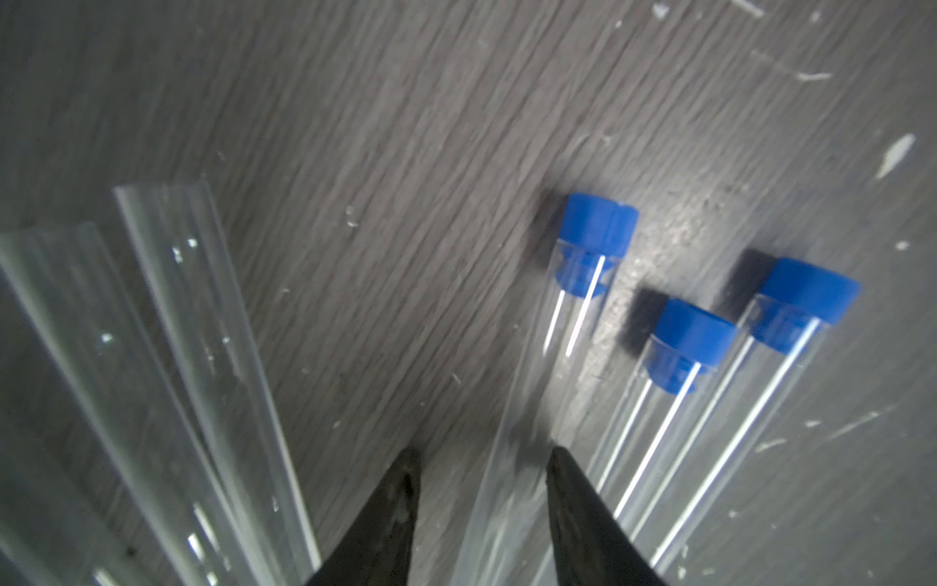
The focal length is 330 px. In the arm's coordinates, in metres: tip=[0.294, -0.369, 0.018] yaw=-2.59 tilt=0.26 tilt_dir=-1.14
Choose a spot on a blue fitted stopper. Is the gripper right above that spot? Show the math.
Blue fitted stopper: pixel (691, 330)
Going straight down, the gripper lands at: (472, 465)
Offset right in the image ~ 0.051 m
Offset up in the image ~ 0.043 m
Image right, in the arm's axes = (cos(yaw), sin(yaw)) = (cos(-2.59), sin(-2.59)) = (-0.852, -0.524)
Image up, in the arm's axes = (-sin(yaw), cos(yaw)) = (0.524, -0.852)
Move = offset right * image right + offset up * image up = 0.051 * (-0.852, -0.524) + 0.043 * (0.524, -0.852) = (-0.021, -0.063) m
Target = tip + move = (0.294, -0.369) + (-0.021, -0.063) = (0.273, -0.432) m
Length of the move = sqrt((-0.021)**2 + (-0.063)**2) = 0.066 m
Lined up (within 0.02 m)? 0.066 >= 0.02, so no
